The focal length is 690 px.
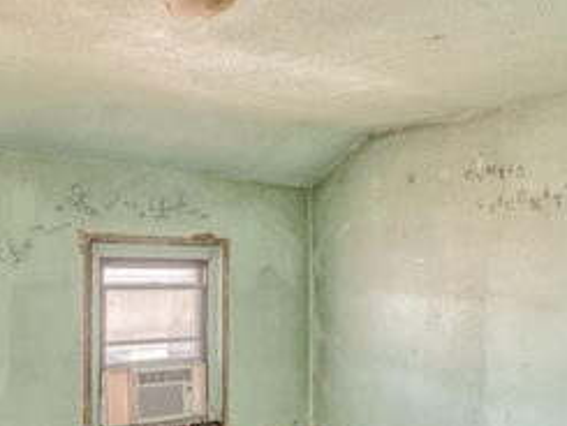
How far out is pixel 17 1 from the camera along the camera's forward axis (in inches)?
92.4

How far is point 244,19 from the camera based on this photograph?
8.88ft

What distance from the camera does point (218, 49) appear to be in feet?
9.89

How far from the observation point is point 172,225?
15.6ft

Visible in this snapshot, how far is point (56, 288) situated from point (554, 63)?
2963 mm

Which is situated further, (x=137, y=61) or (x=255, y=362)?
(x=255, y=362)

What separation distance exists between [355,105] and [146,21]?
176 centimetres

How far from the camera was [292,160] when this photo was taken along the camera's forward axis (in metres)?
5.14

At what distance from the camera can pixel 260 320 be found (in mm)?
5180

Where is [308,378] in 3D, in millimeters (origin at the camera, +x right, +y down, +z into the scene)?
(183, 1332, 5442)

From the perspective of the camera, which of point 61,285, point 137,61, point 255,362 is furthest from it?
point 255,362

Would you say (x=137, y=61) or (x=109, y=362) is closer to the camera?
(x=137, y=61)

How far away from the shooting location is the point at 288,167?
205 inches

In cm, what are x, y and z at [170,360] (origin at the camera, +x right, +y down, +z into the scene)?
(-81, 104, 471)

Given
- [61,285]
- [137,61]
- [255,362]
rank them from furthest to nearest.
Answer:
[255,362] > [61,285] > [137,61]

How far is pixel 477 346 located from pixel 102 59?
292cm

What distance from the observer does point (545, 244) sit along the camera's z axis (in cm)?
427

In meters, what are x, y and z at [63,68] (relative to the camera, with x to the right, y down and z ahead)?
(-0.99, -0.64, 3.06)

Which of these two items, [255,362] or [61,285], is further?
[255,362]

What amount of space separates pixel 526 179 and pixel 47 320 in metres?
3.01

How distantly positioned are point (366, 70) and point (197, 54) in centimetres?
86

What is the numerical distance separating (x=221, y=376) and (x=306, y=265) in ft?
3.85

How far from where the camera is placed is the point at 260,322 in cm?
518
